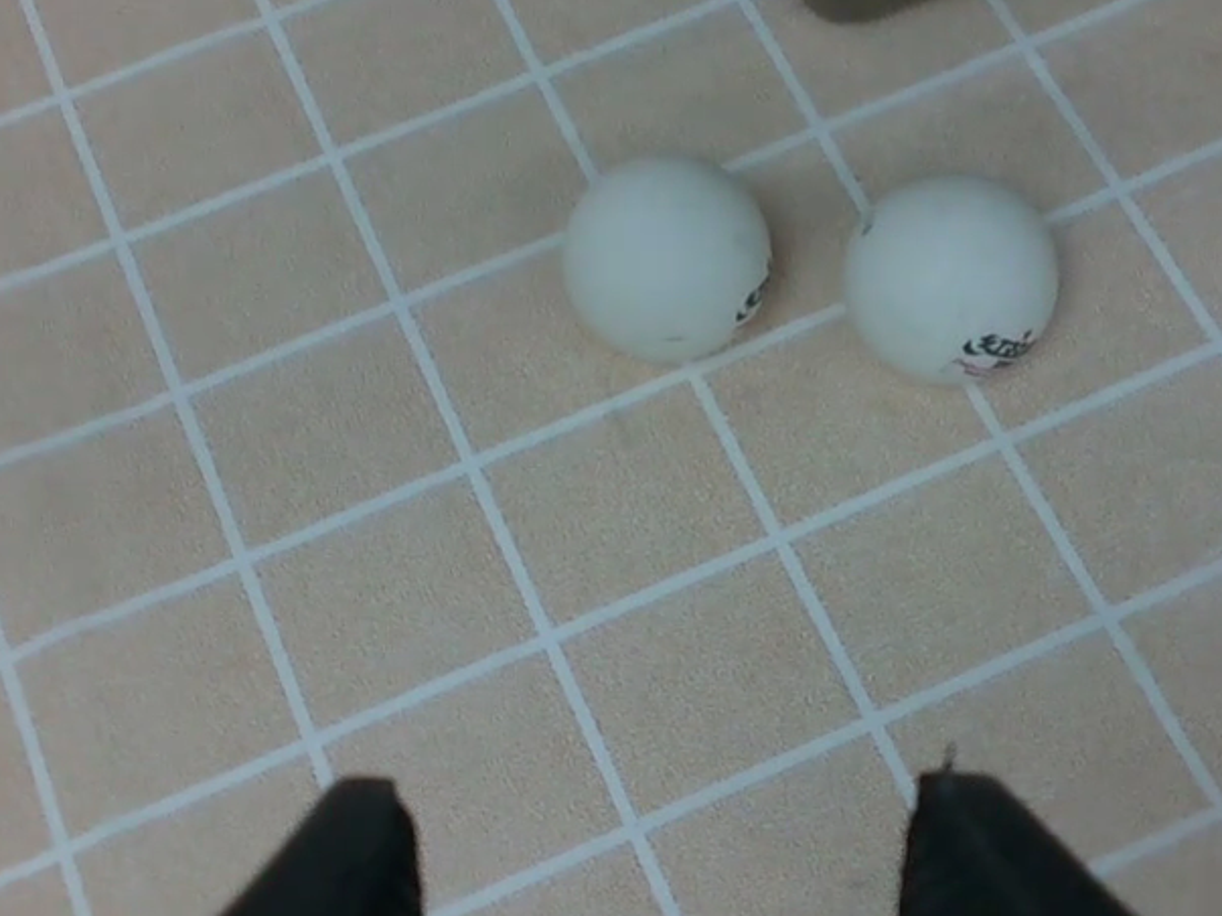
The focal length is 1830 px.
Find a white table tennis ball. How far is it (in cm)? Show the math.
Position in the image: (955, 254)
Opposite edges: (844, 280), (1056, 280)
Size in the image = 1056 - 844 = 212 px
Physical size ~ 3.8 cm
Distance from the camera = focal length * physical size / size in the image = 1830 * 3.8 / 212 = 32.8 cm
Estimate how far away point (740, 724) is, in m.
0.334
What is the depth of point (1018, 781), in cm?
32.7
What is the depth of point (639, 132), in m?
0.388
